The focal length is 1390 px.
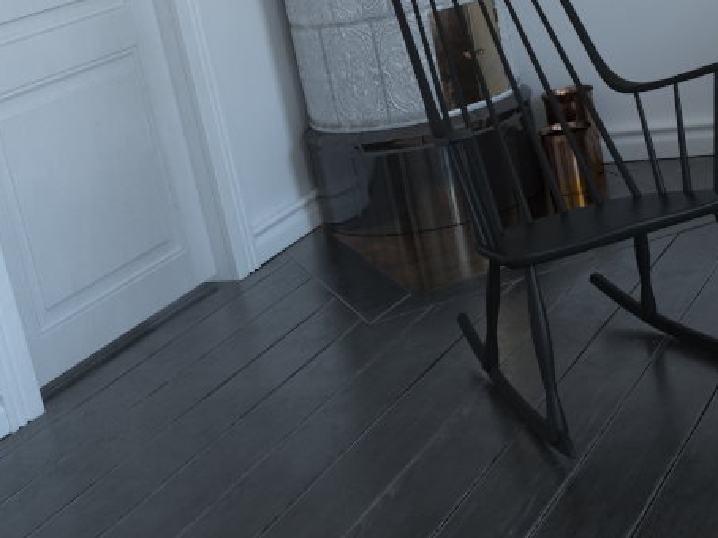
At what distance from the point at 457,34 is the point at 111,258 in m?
1.27

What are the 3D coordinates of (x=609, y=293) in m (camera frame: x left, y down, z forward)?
(-0.59, 0.06, 3.31)

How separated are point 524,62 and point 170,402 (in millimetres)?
1983

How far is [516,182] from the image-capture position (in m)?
3.07

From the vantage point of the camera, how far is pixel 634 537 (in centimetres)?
235

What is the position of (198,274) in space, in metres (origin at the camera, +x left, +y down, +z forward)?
(0.48, 0.01, 4.21)

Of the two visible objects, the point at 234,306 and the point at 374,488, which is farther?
the point at 234,306

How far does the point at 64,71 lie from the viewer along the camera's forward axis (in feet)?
12.2

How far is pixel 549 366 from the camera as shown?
104 inches

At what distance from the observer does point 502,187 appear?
14.4 feet

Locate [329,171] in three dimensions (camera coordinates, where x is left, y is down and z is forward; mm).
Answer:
(94, -314, 4461)

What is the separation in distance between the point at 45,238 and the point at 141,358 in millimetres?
413

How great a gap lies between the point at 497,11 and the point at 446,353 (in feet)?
4.81

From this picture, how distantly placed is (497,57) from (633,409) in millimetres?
1808

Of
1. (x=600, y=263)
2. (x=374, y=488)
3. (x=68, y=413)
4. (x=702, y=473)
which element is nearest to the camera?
(x=702, y=473)

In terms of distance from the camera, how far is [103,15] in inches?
152

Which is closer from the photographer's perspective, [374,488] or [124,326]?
[374,488]

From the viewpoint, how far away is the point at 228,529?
2.67 metres

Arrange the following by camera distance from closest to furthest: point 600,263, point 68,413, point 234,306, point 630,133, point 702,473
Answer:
point 702,473, point 68,413, point 600,263, point 234,306, point 630,133

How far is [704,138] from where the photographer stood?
14.8 feet

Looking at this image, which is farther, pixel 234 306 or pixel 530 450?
pixel 234 306

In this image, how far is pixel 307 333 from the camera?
12.0 feet

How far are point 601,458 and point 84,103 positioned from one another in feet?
6.02
